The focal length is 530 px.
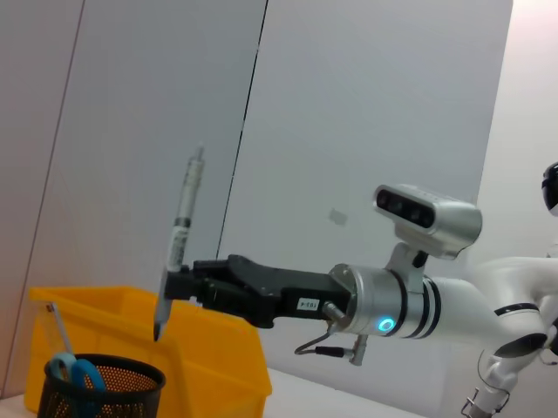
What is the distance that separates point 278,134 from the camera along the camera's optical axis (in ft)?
2.978

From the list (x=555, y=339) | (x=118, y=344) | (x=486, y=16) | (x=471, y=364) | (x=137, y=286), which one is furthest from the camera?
(x=471, y=364)

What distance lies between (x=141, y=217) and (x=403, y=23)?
514 millimetres

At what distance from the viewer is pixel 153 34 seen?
0.666 m

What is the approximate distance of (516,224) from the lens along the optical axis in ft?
7.781

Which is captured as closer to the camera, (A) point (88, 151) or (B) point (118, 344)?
(B) point (118, 344)

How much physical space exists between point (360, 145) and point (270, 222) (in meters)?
0.197

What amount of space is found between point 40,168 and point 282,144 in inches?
17.62

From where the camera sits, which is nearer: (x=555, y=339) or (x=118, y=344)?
(x=118, y=344)

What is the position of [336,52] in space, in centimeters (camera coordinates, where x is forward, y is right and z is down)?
(88.6, 10.6, -26.4)

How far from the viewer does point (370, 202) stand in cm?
85.1

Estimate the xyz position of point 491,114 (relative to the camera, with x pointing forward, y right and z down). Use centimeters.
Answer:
(81.1, 33.0, -14.7)

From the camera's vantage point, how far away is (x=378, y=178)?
851 mm

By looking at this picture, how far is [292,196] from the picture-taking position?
89.3cm

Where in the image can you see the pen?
(179,240)

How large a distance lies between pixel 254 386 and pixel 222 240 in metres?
0.405

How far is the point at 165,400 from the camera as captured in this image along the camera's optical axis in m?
0.446

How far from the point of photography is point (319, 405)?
72.9 centimetres
